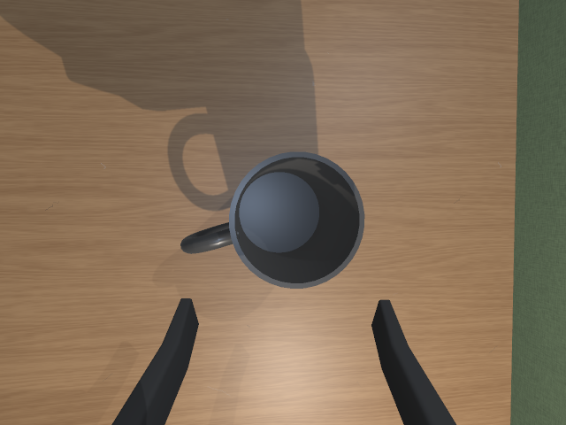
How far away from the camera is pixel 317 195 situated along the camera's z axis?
27.4cm

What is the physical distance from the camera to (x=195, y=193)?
10.68 inches

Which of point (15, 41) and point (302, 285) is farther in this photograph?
point (15, 41)

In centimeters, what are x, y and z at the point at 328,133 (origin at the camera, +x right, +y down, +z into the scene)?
(4.0, -7.0, 28.2)

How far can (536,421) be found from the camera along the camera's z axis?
1.919 feet

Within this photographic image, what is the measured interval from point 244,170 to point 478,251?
233mm

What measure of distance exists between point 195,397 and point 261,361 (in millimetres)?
64

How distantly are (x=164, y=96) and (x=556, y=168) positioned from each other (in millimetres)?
624

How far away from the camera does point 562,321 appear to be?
533 mm

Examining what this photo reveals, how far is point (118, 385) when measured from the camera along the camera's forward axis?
271mm

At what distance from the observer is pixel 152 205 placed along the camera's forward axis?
0.879ft

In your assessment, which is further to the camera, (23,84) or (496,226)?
(496,226)

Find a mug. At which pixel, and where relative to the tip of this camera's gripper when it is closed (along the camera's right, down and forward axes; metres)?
(290, 221), offset (0.006, -0.037, 0.135)

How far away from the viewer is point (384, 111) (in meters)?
0.287

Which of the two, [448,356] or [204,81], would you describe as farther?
[448,356]

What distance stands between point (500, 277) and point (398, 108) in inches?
7.45

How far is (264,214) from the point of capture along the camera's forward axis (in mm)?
275

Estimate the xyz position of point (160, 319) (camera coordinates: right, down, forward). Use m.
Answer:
(-0.105, 0.091, 0.273)
